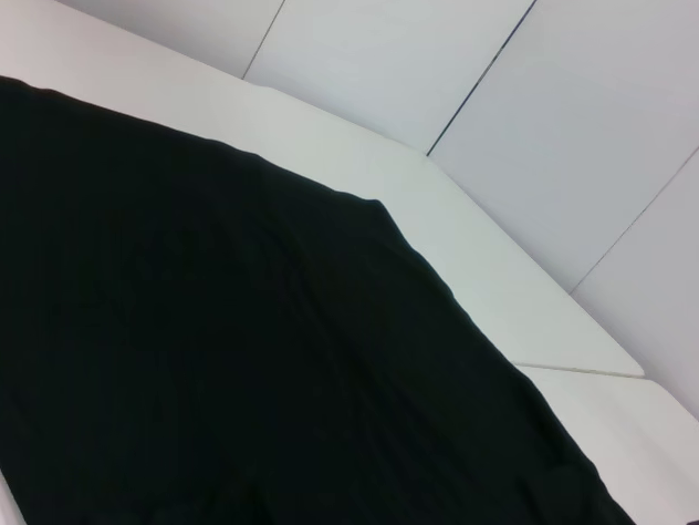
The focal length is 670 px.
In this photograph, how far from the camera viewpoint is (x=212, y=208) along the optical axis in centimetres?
59.2

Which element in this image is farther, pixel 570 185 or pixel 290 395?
pixel 570 185

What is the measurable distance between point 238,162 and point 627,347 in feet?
2.105

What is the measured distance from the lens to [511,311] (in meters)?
0.832

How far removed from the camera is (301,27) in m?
1.056

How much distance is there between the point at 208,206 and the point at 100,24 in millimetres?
379

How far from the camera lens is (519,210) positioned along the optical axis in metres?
1.157

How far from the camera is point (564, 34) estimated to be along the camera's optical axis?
114.7 centimetres

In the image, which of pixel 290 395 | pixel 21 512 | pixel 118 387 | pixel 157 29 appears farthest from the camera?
pixel 157 29

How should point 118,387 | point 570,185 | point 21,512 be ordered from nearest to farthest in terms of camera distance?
1. point 21,512
2. point 118,387
3. point 570,185

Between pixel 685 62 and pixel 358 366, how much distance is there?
778 mm

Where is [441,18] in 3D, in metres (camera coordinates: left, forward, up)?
(-0.155, 1.143, 0.410)

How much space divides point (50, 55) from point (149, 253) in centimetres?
30.8

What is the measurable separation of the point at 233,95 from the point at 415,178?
1.119 feet

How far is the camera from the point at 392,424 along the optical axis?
18.86 inches

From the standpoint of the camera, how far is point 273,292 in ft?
1.753

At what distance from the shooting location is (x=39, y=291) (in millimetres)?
386

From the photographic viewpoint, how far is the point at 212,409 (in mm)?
387

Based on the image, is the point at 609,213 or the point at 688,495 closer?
the point at 688,495

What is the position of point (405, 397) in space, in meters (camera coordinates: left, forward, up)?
(-0.043, 0.519, -0.104)

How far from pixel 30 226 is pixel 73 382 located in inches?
5.27

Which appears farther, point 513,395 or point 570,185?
point 570,185

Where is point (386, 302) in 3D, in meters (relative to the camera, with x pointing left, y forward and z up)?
(-0.035, 0.638, -0.038)
